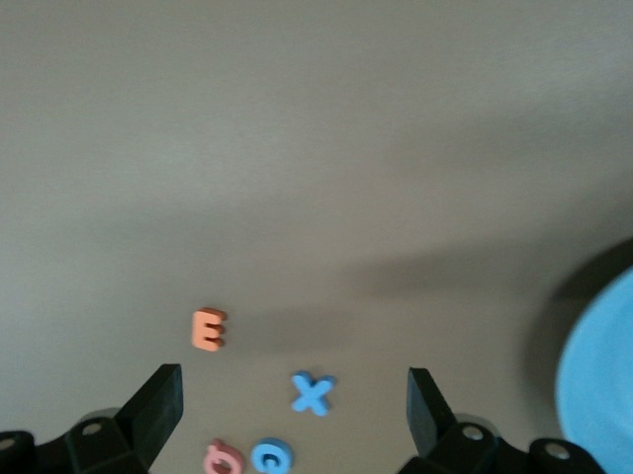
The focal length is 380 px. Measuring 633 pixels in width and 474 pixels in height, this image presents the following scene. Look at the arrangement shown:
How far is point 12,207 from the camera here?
305mm

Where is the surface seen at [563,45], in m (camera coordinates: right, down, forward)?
(0.135, -0.109, 0.211)

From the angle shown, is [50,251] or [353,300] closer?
[353,300]

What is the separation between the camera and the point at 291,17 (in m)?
0.233

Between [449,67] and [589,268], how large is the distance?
0.151 metres

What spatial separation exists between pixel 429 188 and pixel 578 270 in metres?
0.106

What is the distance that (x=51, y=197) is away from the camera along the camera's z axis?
11.65 inches

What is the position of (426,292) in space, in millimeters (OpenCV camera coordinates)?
(73, 35, 260)

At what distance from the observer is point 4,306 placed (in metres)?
0.332

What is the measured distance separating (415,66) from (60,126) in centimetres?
25.4

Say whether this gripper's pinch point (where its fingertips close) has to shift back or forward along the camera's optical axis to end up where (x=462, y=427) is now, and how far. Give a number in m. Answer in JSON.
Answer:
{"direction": "back", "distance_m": 0.056}

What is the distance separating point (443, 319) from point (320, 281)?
0.289 ft

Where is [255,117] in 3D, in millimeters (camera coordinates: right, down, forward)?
(-42, -82, 252)

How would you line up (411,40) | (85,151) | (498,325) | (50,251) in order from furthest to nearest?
(50,251) → (85,151) → (498,325) → (411,40)

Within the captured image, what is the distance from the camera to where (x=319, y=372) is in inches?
11.41

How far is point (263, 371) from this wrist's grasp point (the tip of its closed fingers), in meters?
0.145

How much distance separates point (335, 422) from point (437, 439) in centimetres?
20.4

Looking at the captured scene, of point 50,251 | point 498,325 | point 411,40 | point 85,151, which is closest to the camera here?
point 411,40

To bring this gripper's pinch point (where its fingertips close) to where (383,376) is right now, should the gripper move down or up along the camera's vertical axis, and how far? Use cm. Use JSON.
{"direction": "down", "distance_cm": 3.8}

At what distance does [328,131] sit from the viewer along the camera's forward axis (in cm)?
24.5

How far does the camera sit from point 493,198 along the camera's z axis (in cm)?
23.7

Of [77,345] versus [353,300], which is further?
[77,345]

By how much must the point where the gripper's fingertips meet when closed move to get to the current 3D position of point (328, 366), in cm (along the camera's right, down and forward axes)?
(1.7, 3.2, 12.3)

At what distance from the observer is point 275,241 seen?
10.65 inches

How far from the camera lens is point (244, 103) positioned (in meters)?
0.251

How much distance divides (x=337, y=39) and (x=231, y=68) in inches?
2.77

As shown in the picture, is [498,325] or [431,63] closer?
[431,63]
